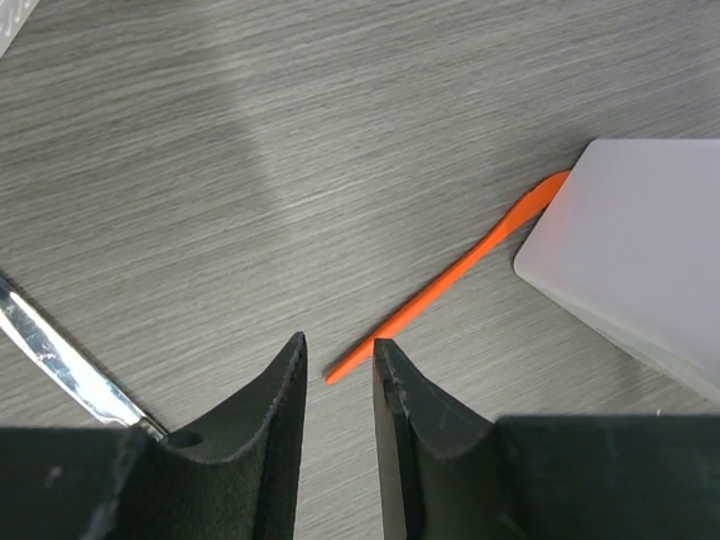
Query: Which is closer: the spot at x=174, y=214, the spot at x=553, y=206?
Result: spot at x=174, y=214
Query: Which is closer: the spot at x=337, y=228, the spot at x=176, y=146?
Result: spot at x=176, y=146
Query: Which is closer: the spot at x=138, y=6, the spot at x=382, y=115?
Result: spot at x=138, y=6
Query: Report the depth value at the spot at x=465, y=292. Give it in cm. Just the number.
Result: 28.7
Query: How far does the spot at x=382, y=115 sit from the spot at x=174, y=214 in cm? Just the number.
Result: 10.9
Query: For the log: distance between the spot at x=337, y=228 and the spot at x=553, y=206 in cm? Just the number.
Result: 12.5
